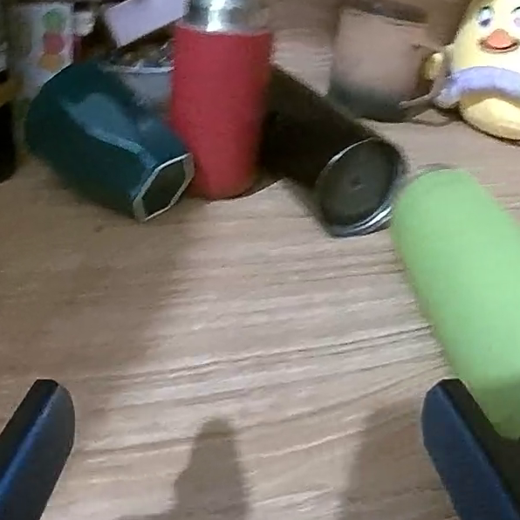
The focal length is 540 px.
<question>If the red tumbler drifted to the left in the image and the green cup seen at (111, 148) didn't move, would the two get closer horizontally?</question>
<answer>yes</answer>
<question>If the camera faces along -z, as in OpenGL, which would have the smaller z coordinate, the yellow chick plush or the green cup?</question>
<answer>the yellow chick plush</answer>
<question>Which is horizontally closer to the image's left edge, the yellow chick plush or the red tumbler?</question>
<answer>the red tumbler</answer>
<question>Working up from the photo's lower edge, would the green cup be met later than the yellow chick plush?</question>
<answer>no</answer>
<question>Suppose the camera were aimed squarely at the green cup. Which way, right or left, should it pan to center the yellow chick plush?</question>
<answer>right</answer>
